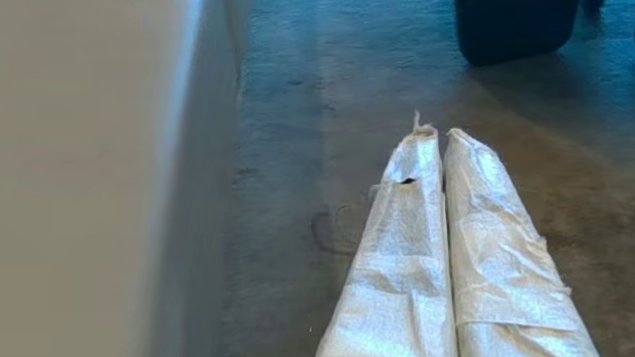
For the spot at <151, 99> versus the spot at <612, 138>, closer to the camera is the spot at <151, 99>.
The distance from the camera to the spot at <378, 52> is 4.5 feet.
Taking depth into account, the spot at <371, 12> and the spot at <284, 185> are 1.9 feet apart.
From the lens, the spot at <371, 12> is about 4.9 feet away.
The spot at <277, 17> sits 5.0 feet from the camera.
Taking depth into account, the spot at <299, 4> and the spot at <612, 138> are 2.6 feet apart.
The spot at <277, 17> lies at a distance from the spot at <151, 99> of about 3.3 feet.
